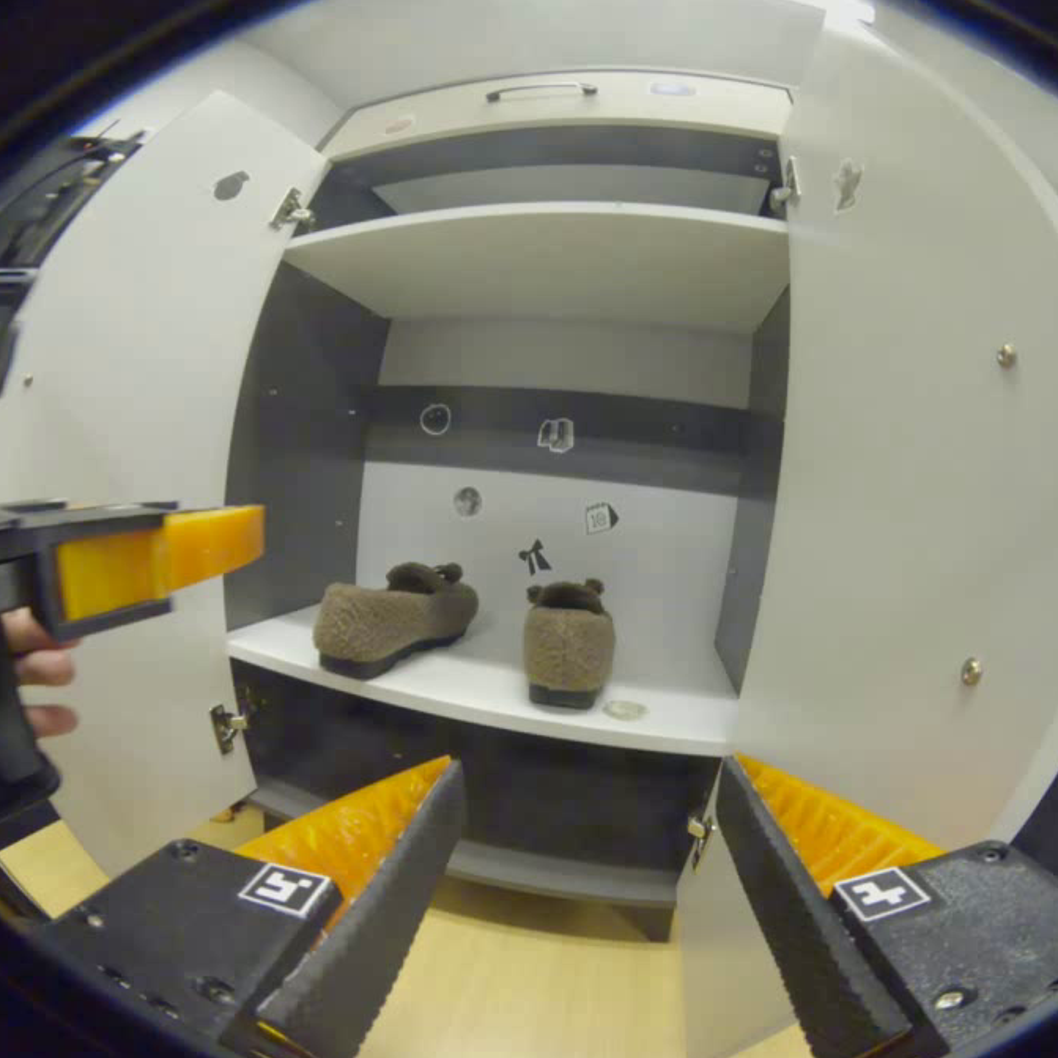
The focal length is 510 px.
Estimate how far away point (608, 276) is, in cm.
45.2
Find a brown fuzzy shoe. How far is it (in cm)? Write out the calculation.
Position in the image: (569, 625)
Edges: (525, 644), (614, 644)
Size in the image = 614 - 525 = 89 px
Real size ~ 7.3 cm
Depth = focal length * real size / size in the image = 510 * 7.3 / 89 = 41.8 cm
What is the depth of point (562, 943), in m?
0.413
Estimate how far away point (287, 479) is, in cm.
49.0
